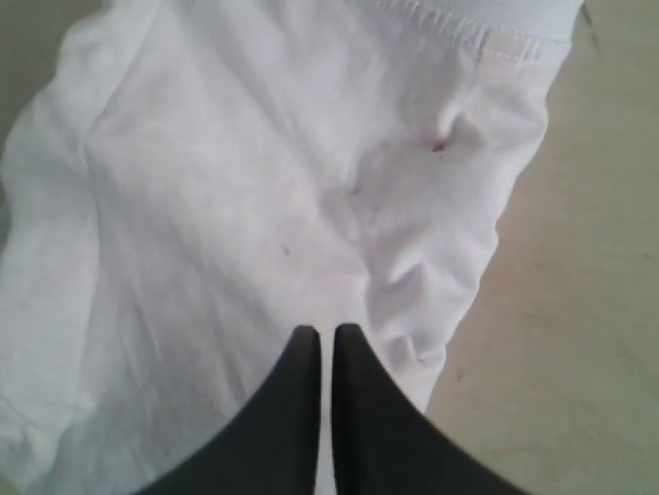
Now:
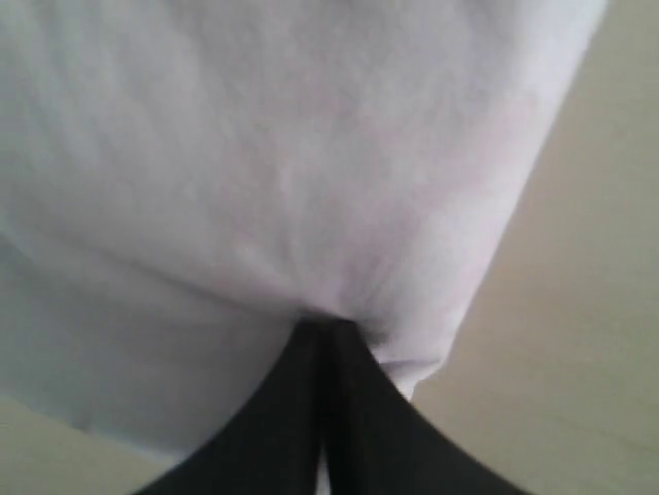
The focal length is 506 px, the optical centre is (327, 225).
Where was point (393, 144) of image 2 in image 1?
hidden
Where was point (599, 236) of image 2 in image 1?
hidden
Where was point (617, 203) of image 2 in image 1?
hidden
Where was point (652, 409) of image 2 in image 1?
out of view
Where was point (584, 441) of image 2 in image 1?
out of view
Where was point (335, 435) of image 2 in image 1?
on the gripper
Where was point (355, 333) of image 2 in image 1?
on the gripper
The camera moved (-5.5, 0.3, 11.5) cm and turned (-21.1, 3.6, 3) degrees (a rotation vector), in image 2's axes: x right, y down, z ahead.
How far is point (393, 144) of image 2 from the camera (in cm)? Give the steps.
Same point in image 1: hidden, so can't triangulate
Depth by eye ≈ 12.3 cm
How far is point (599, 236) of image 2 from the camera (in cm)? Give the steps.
Same point in image 1: hidden, so can't triangulate
Depth by eye ≈ 13.0 cm
